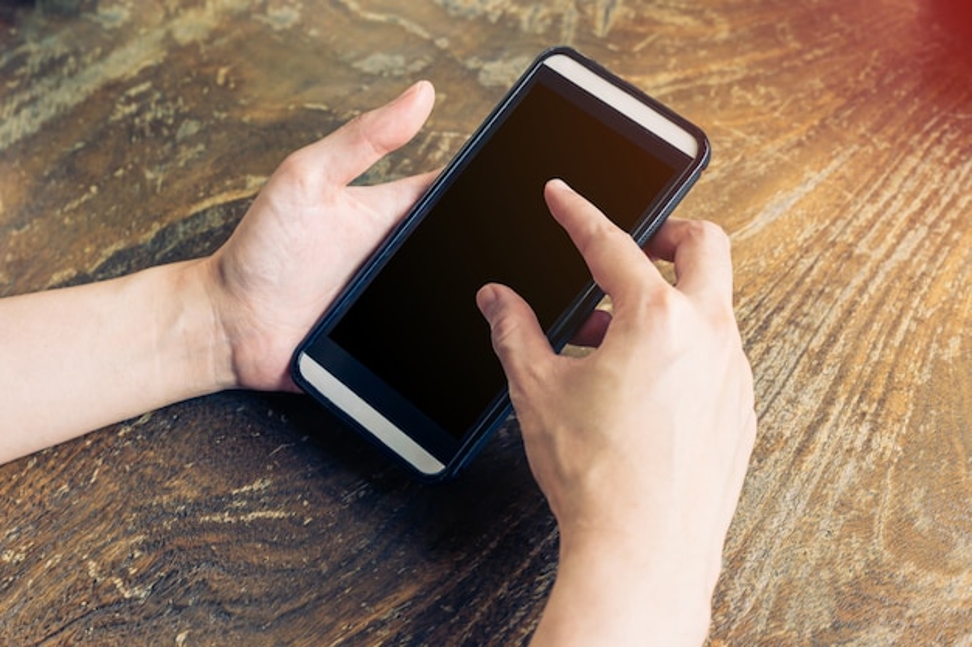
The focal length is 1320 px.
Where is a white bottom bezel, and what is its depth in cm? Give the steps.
Location: (368, 416)
Edge pixels: (298, 360), (438, 474)
Apparent size = √((438 − 298)² + (474 − 360)²) = 181 px
True size ≈ 6.2 cm
Depth = focal length × true size / apparent size = 1320 × 6.2 / 181 = 45.2 cm
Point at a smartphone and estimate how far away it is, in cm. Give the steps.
Location: (491, 238)
Edge pixels: (351, 424), (634, 89)
Apparent size = √((634 − 351)² + (424 − 89)²) = 439 px
True size ≈ 15.2 cm
Depth = focal length × true size / apparent size = 1320 × 15.2 / 439 = 45.7 cm
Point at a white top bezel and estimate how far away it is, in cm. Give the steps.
Location: (624, 103)
Edge pixels: (550, 56), (697, 149)
Apparent size = √((697 − 550)² + (149 − 56)²) = 174 px
True size ≈ 6.0 cm
Depth = focal length × true size / apparent size = 1320 × 6.0 / 174 = 45.5 cm
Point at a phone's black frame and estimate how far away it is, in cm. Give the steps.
Location: (556, 329)
Edge pixels: (354, 425), (643, 93)
Apparent size = √((643 − 354)² + (425 − 93)²) = 440 px
True size ≈ 15.0 cm
Depth = focal length × true size / apparent size = 1320 × 15.0 / 440 = 45.0 cm
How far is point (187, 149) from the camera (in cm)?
51.0
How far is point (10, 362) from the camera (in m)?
0.450
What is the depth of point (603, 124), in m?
0.455
